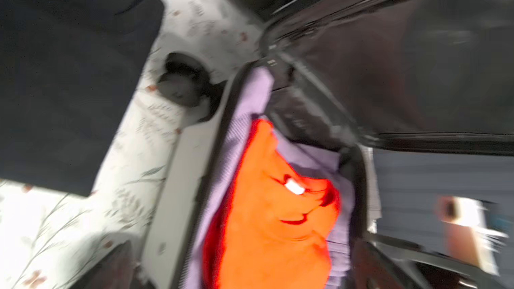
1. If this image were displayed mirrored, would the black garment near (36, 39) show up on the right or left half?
right
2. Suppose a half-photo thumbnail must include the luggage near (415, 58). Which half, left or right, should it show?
right
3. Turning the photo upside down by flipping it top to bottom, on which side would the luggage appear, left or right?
right
